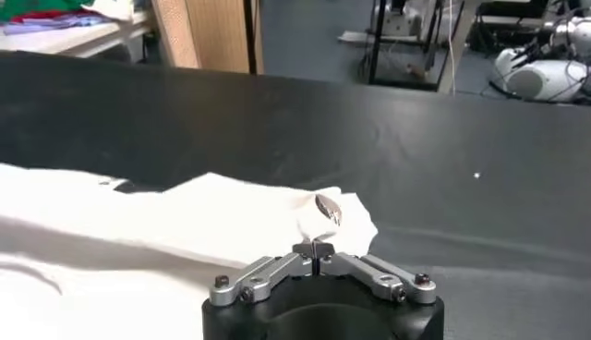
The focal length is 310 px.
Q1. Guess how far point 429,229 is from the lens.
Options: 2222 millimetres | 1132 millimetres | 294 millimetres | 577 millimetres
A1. 294 millimetres

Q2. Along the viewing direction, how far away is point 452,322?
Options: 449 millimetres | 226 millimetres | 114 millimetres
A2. 226 millimetres

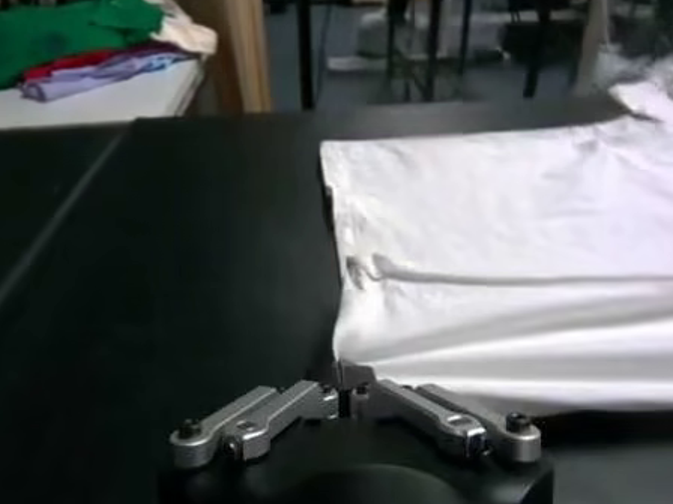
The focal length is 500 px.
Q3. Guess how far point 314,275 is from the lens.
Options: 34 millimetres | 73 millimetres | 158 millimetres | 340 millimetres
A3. 340 millimetres

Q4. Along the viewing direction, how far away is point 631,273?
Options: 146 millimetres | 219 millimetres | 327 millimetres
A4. 327 millimetres

